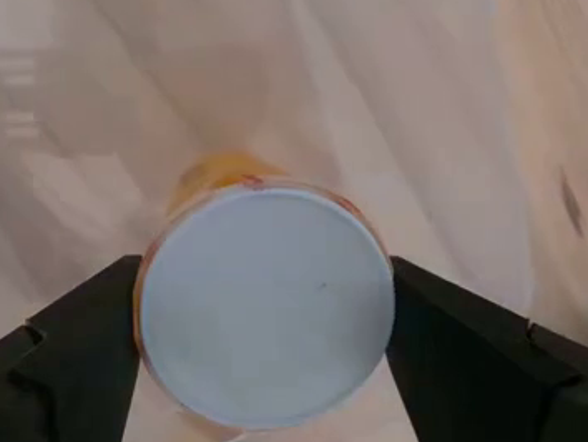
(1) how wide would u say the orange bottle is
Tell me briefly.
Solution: Somewhere near 0.045 m.
